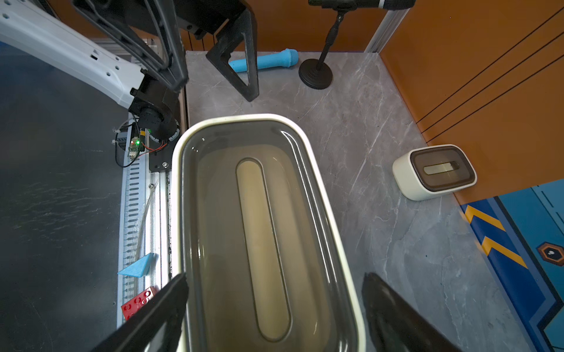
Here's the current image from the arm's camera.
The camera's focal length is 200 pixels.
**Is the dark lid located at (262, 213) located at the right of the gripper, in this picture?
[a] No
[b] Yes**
a

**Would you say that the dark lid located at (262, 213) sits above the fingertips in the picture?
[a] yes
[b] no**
a

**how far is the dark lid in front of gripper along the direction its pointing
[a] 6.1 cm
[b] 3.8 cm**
a

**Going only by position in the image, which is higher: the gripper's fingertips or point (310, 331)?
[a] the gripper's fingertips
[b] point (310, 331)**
a

